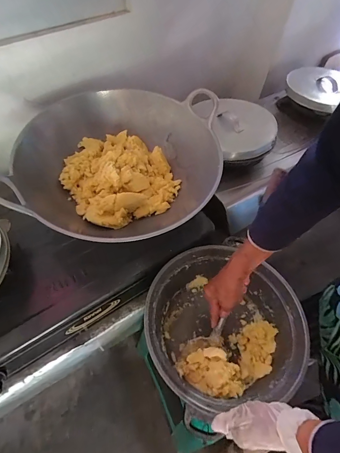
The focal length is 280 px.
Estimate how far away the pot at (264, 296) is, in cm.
59.5
